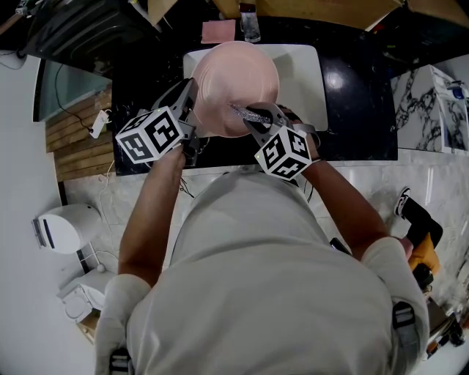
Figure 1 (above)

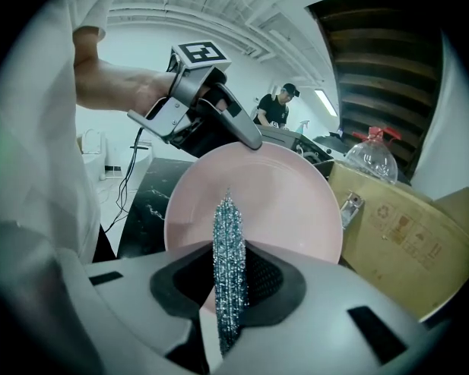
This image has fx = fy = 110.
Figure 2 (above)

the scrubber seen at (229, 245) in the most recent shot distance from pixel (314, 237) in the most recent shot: 17.8 centimetres.
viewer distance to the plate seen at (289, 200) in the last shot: 19.6 centimetres.
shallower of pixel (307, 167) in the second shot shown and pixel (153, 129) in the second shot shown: Pixel (153, 129) in the second shot shown.
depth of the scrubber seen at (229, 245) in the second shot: 8.4 centimetres.
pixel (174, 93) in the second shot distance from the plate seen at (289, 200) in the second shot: 23.4 centimetres.
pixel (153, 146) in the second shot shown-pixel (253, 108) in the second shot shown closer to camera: Pixel (153, 146) in the second shot shown.
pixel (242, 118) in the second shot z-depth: 14.2 centimetres.
